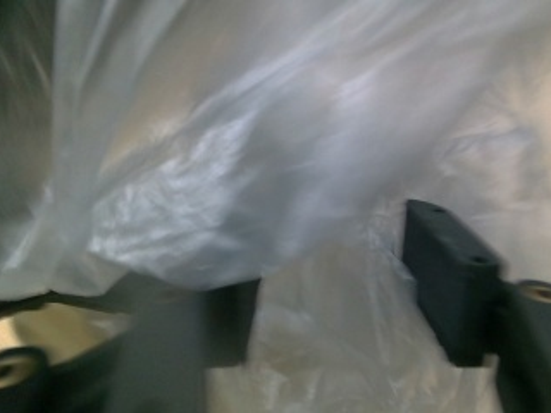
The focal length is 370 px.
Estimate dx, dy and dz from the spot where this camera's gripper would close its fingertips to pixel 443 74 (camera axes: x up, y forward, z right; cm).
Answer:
(5.9, 2.7, 4.8)

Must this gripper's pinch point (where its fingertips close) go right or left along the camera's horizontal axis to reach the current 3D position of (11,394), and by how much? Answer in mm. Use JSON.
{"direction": "left", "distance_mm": 49}

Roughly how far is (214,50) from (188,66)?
1.2 centimetres

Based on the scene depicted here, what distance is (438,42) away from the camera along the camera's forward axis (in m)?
0.139

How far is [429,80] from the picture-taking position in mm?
139

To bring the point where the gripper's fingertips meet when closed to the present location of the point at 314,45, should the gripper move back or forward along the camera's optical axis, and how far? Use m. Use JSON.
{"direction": "forward", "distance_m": 0.032}

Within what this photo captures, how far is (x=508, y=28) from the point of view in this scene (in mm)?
136

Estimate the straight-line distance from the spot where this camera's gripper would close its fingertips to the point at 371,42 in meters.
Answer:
0.080

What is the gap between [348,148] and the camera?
135 mm

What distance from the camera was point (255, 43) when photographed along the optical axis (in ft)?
0.478

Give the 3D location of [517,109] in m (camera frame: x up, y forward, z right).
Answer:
(0.039, 0.144, 0.097)

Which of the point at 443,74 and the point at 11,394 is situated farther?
the point at 443,74

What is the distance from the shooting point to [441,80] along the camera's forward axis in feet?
0.455

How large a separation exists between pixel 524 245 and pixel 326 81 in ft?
0.325

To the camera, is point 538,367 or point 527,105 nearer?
point 538,367

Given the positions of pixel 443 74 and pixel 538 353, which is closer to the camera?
pixel 538 353

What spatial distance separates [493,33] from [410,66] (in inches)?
1.33

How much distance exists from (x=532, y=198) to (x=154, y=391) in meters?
0.153

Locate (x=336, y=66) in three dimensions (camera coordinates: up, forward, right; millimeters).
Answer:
(54, 141, 24)

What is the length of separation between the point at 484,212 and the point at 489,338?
0.088m

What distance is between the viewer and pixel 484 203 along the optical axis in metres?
0.141

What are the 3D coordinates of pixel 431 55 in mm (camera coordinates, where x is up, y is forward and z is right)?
(58, 139, 60)

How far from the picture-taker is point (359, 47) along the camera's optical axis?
141 mm

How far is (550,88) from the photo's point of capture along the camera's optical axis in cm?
14.0

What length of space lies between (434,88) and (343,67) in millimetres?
36
